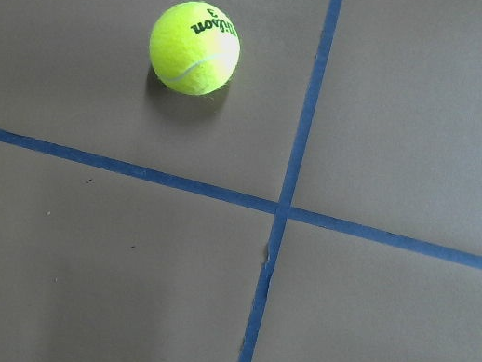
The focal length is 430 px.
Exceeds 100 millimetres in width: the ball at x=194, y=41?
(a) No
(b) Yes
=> a
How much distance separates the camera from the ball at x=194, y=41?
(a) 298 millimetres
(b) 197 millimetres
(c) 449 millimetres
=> a
